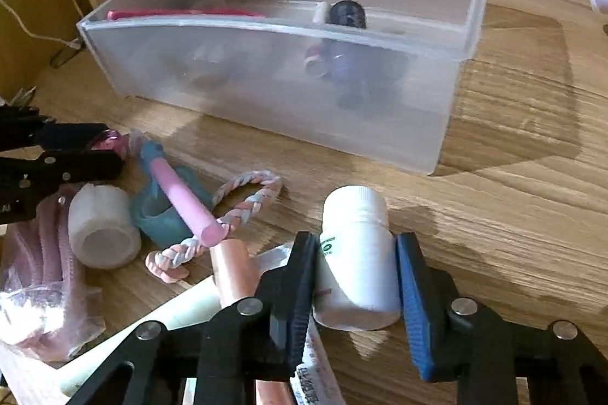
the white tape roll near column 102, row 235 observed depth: 5 in
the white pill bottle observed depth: 4 in
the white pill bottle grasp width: 1 in
